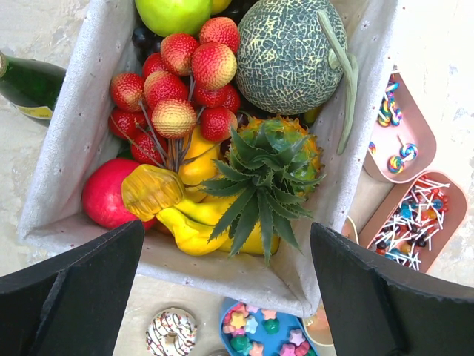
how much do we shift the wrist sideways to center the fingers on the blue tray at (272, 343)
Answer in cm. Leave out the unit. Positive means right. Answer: 5.3
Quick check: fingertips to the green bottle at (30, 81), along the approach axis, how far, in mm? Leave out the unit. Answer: 158
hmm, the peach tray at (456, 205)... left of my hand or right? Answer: right
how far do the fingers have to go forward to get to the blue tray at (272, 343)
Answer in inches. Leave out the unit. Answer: 0.9
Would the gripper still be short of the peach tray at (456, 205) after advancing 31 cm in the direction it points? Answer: No.
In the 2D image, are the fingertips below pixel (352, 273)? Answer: No.
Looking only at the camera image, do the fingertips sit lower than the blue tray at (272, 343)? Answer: No.
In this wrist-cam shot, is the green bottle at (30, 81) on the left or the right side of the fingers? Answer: left
